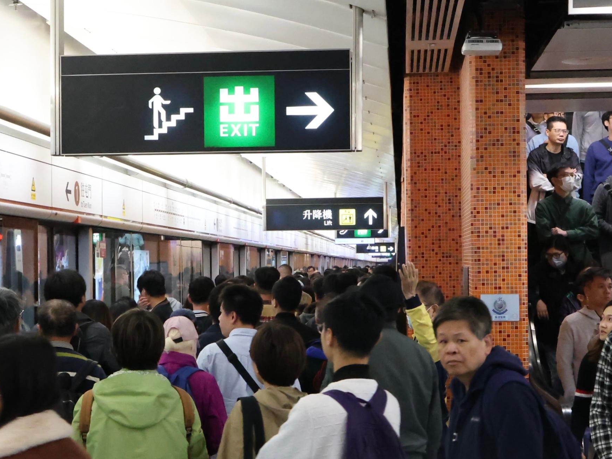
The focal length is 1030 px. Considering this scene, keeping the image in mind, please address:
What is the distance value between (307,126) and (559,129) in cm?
425

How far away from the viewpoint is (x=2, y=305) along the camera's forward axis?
4137mm

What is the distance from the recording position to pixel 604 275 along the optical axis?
604 centimetres

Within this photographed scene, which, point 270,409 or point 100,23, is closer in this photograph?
point 270,409

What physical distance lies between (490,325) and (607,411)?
0.97 meters

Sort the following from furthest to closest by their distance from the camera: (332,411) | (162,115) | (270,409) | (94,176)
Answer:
(94,176) > (162,115) > (270,409) > (332,411)

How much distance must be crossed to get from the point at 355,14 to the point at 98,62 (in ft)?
6.89

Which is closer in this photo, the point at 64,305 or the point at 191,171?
the point at 64,305

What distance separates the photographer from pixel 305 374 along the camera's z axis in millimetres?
5312

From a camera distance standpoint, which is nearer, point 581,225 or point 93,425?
point 93,425

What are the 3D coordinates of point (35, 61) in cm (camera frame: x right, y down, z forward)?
(-241, -150, 907)

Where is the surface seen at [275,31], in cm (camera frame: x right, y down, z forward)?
(-28, -174, 909)

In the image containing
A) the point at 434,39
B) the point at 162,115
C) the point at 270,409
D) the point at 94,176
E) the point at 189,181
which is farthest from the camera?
the point at 189,181

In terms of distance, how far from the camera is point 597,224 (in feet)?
28.9

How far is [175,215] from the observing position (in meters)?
14.6

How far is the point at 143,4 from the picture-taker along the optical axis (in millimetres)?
8366

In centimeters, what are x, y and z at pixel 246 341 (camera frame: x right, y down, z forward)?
(-29, 53, 488)

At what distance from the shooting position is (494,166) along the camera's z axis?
27.0 ft

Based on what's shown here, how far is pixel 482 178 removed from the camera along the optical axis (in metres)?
8.23

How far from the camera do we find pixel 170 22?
29.7 ft

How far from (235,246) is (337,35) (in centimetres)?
1352

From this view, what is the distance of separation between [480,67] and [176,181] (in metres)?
7.03

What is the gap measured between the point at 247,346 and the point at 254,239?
17.7 m
